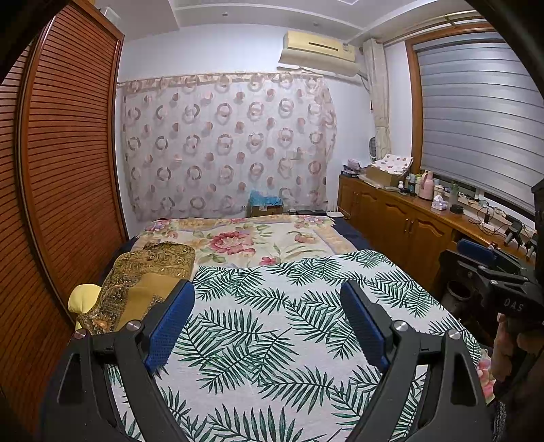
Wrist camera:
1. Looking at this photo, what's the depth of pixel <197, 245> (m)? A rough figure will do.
1.12 m.
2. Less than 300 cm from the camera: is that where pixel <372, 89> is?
Yes.
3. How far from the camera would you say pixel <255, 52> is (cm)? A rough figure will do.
153 cm.
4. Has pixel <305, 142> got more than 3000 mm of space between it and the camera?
No.
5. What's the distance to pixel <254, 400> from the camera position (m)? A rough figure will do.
0.20 m.
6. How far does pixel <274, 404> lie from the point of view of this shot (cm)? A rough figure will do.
20 cm.
